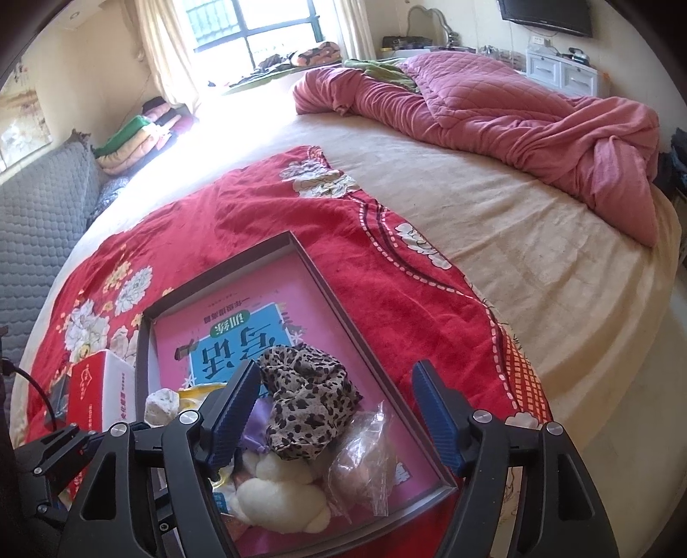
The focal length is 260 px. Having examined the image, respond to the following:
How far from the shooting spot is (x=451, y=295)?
227 millimetres

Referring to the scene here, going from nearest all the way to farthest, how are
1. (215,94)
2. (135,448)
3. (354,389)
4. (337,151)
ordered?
(135,448) < (354,389) < (337,151) < (215,94)

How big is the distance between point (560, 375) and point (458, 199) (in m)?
0.269

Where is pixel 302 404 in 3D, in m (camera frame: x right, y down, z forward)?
(-0.021, 0.064, 0.142)

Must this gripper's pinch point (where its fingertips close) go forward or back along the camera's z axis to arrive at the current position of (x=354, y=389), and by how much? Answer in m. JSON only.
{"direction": "forward", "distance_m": 0.042}

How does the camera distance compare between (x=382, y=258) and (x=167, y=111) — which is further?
(x=167, y=111)

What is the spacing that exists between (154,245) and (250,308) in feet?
1.180

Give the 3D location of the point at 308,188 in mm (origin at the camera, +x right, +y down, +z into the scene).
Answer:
(-53, -183, 433)

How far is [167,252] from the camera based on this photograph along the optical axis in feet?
1.368

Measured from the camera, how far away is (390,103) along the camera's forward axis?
55.2cm

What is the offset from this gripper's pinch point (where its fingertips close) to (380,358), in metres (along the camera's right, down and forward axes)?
(0.033, 0.016, 0.081)

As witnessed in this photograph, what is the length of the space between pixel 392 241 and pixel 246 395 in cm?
22.8

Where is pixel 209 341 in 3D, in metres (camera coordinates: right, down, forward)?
(-0.140, 0.051, 0.261)

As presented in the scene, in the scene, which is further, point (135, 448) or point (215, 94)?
point (215, 94)

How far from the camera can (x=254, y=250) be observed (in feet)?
1.000

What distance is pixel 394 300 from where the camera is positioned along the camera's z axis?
24.4 cm

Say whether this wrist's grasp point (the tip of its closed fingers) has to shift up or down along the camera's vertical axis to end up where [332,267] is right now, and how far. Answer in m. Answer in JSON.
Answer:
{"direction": "up", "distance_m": 0.065}

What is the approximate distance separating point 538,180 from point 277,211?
1.480ft

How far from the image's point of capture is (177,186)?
671mm

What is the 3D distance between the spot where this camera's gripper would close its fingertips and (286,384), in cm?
5.8

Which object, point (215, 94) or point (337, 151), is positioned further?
point (215, 94)

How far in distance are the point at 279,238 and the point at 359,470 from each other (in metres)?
0.260

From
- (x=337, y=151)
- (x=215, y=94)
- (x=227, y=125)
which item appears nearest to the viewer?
(x=337, y=151)

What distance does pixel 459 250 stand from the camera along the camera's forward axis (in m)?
0.272

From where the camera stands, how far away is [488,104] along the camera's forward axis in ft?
1.279

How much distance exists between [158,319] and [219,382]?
0.457 feet

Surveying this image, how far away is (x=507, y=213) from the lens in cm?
29.9
